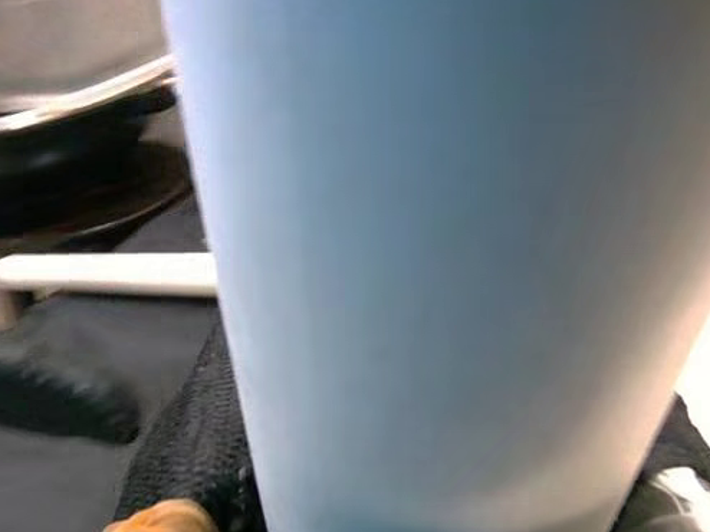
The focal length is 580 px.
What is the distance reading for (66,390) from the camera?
14.4cm

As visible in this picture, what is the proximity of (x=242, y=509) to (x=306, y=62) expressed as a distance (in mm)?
50

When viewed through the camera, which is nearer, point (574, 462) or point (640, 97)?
point (640, 97)

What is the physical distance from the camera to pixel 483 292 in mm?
44

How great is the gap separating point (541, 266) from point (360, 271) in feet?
0.044

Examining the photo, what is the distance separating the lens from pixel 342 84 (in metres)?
0.038

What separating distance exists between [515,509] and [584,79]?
0.141 ft

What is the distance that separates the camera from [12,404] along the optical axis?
0.147 m

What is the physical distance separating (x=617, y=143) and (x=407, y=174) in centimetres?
1.4

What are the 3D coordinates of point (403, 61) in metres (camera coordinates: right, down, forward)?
(0.003, -0.013, 0.036)

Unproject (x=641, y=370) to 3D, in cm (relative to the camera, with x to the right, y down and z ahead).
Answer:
(2.5, 0.9, 5.2)

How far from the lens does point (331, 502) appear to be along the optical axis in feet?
0.201

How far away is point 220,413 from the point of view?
0.066 meters

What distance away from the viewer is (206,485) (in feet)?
0.211

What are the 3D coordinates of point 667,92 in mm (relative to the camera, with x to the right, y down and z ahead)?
(19, -11, 36)

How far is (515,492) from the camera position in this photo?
57mm

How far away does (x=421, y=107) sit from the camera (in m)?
0.037

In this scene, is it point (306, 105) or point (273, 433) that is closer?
point (306, 105)
